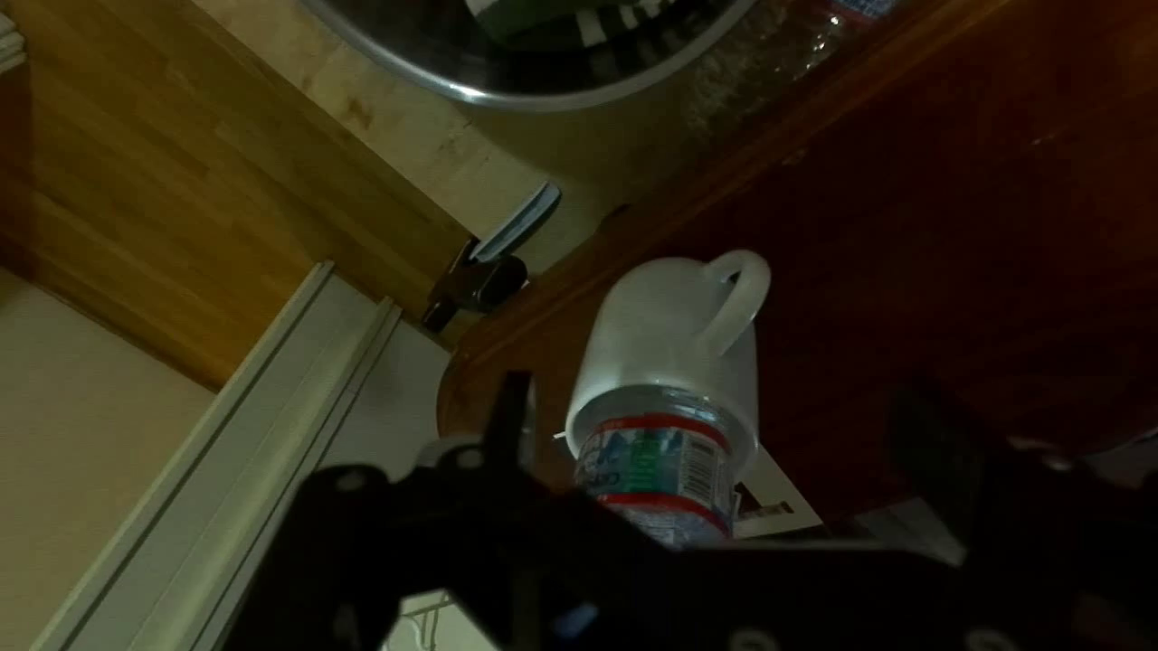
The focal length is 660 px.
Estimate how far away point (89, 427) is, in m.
2.102
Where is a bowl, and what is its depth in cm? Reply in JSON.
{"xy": [423, 39], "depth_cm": 32.6}
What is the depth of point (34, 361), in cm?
209.3
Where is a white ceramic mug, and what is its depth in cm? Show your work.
Position in the image: (673, 337)
Opposite edges: (588, 342), (756, 367)
Span in the image = sqrt((756 - 588)**2 + (367 - 342)**2) = 170 px
Physical span ~ 7.5 cm
Depth = focal length * physical span / span in the image = 660 * 7.5 / 170 = 29.1 cm
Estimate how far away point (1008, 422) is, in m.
0.367
